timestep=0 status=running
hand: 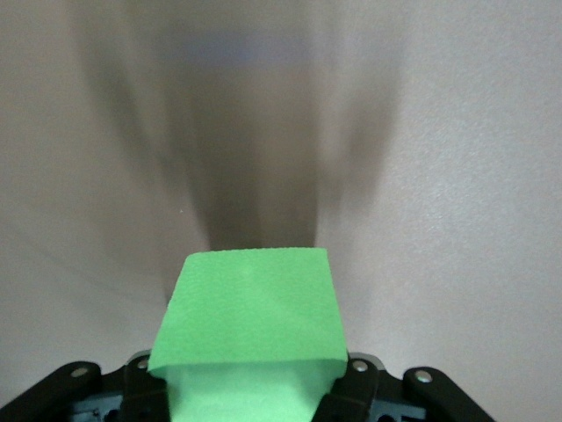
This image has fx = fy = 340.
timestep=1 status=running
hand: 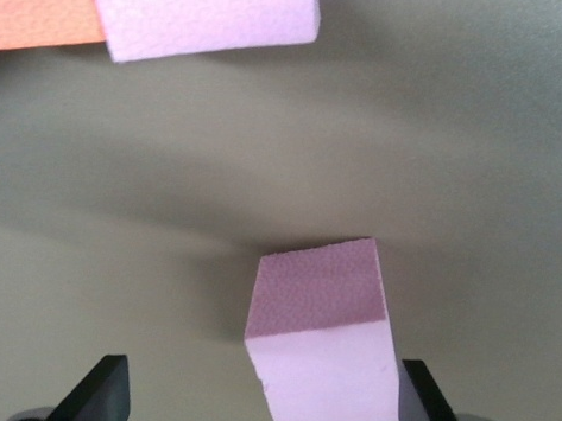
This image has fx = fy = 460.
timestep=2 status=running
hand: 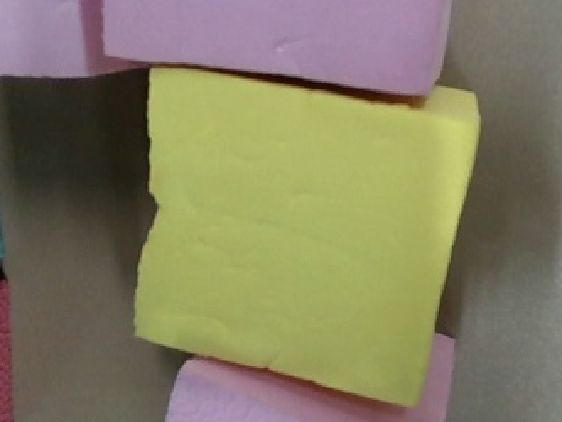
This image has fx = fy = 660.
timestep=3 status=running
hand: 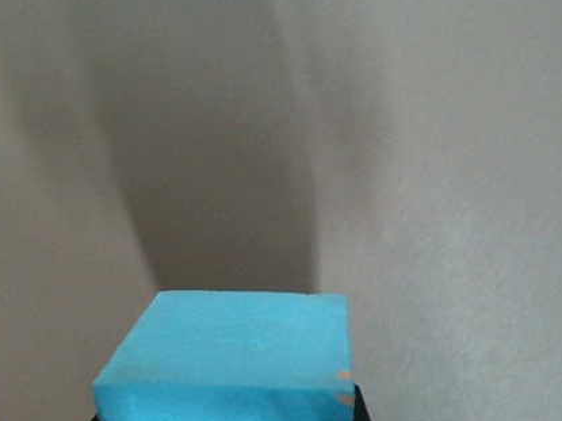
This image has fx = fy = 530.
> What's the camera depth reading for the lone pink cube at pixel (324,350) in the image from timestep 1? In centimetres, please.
About 18.8 centimetres.
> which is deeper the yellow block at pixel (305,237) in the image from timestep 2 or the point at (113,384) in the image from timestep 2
The point at (113,384) in the image from timestep 2 is the farther one.
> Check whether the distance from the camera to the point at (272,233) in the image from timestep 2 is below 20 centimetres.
Yep
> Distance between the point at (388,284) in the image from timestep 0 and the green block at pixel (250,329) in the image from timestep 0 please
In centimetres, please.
~10.5 centimetres
